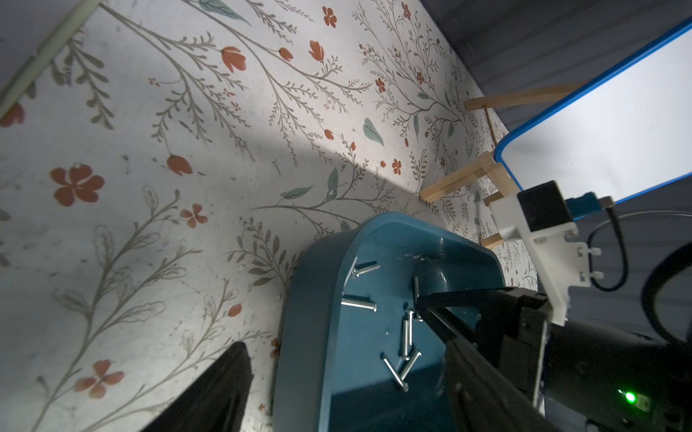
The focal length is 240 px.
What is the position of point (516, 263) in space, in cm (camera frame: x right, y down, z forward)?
(35.1, 9.2, 49.8)

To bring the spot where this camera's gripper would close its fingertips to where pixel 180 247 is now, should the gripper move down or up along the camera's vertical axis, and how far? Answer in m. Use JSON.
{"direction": "up", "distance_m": 0.035}

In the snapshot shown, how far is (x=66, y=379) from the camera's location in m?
0.096

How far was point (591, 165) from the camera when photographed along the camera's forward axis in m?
0.240

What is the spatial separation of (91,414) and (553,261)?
0.862 feet

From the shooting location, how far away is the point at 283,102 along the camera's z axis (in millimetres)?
172

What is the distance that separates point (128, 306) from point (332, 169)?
143 mm

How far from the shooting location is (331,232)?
190 millimetres

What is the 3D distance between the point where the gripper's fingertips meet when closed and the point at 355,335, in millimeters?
105

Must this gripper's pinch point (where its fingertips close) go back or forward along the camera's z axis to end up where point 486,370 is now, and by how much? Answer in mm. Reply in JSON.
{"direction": "back", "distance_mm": 19}

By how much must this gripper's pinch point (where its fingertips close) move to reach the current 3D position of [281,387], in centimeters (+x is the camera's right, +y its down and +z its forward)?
(-3.5, 3.9, 4.0)

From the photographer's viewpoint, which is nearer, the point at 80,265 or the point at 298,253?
the point at 80,265

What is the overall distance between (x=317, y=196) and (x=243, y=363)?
0.379 feet

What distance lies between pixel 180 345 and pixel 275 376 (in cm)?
5.9

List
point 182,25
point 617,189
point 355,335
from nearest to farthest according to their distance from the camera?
1. point 182,25
2. point 355,335
3. point 617,189

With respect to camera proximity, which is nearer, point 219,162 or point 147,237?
point 147,237

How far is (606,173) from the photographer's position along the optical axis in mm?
250

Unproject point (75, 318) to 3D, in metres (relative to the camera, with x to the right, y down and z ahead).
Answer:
(-0.110, 0.039, 0.099)

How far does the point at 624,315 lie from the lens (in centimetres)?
52.2

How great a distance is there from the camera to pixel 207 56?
0.141 m

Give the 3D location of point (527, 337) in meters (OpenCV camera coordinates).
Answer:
(0.113, 0.071, 0.151)

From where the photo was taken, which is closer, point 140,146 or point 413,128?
point 140,146

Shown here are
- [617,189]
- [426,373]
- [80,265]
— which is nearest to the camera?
[80,265]

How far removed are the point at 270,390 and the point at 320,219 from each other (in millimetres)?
107

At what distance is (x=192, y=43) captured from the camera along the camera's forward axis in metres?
0.136

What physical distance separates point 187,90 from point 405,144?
0.673 feet

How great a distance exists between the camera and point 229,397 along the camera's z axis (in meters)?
0.079
